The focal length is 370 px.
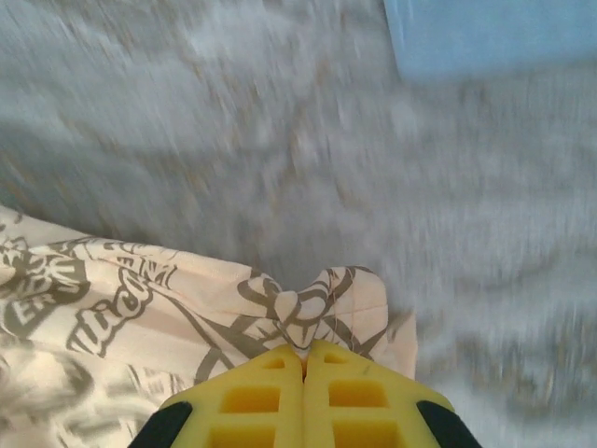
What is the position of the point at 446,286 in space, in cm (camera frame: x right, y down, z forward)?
(6.7, 2.8, 16.7)

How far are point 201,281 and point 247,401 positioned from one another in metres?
0.074

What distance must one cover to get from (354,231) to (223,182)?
6.5 centimetres

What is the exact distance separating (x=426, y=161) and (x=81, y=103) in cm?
16.6

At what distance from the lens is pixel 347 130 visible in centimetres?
17.4

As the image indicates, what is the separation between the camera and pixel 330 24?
0.180 meters

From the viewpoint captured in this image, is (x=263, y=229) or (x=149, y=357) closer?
(x=149, y=357)

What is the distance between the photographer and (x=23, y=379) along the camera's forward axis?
0.502 ft

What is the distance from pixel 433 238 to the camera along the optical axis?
0.554 ft

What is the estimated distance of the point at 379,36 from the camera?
17.9 cm

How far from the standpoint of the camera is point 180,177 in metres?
0.169

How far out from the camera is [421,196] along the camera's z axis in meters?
0.171

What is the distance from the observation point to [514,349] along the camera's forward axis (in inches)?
6.46

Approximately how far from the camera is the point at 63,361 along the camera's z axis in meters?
0.153

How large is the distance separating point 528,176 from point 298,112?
114mm

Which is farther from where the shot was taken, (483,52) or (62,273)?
(483,52)

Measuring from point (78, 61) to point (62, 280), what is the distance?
0.345ft

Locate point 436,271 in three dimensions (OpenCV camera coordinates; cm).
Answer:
(6.3, 2.1, 16.7)

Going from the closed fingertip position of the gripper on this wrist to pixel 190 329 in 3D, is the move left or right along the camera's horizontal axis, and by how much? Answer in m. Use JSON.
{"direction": "left", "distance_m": 0.043}

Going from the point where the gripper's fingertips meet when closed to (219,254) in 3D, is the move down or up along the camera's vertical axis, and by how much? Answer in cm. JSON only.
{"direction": "up", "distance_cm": 2.2}

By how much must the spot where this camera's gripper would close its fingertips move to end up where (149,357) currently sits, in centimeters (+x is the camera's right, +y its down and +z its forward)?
(-6.0, 1.7, 4.9)

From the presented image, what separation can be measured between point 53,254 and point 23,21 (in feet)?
0.390

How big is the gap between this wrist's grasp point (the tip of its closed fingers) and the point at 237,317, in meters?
0.047

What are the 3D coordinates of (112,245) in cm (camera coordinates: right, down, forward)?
(-7.5, 0.8, 14.5)

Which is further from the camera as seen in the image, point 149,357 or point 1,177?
point 1,177
